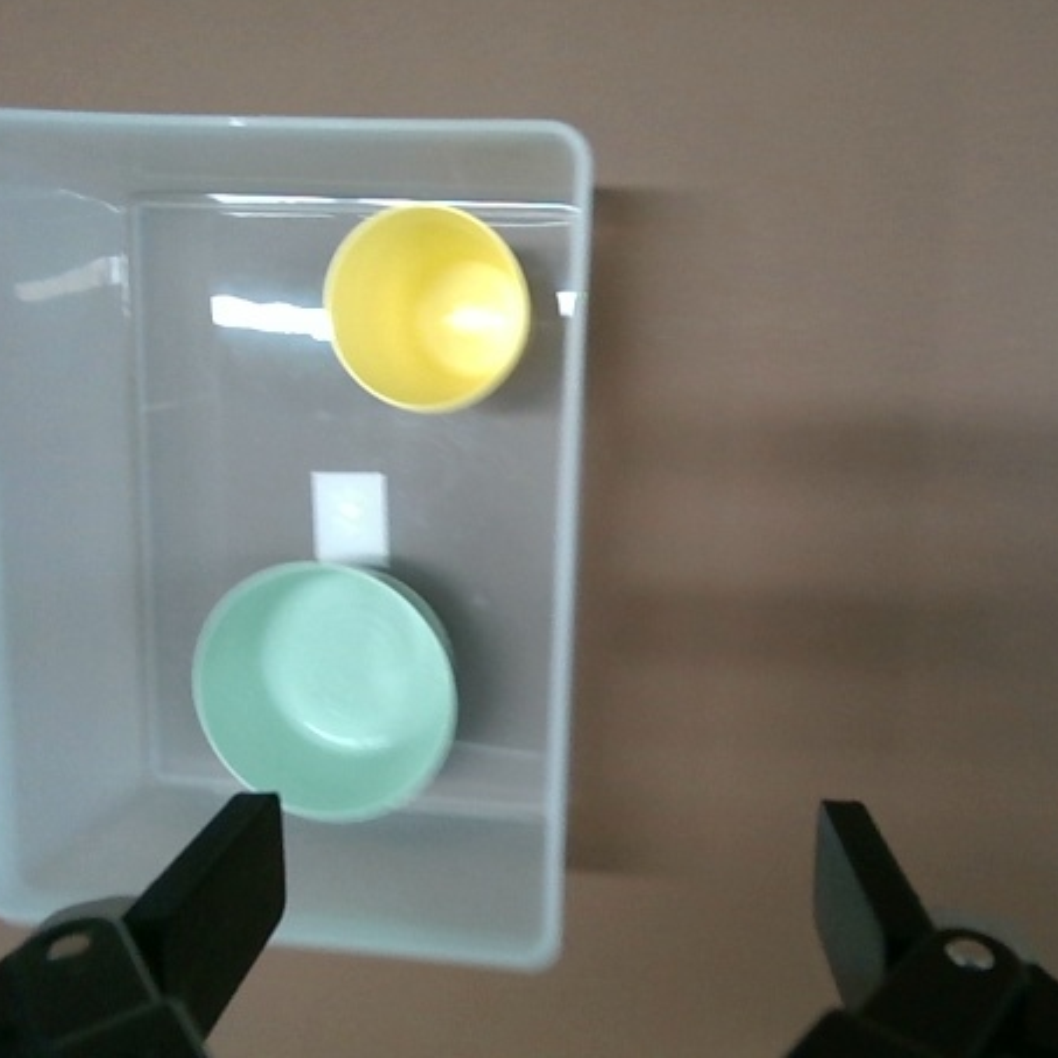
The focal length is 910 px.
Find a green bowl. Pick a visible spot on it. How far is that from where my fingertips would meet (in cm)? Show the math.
Where the fingertips would meet: pixel (553, 849), depth ≈ 16.4 cm
Green bowl: pixel (325, 694), depth ≈ 45.0 cm
Forward = object depth − fingertip depth = 45.0 − 16.4 = 28.6 cm
Right of the fingertips ≈ -13.1 cm
Down from the fingertips ≈ 3.1 cm
Straight-line distance = √(forward² + right² + down²) = √(28.6² + (-13.1)² + 3.1²) = 31.6 cm
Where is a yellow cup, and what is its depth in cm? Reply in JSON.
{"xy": [423, 293], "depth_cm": 41.6}
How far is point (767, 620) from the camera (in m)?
0.429
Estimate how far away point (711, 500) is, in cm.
42.4
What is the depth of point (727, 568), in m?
0.427
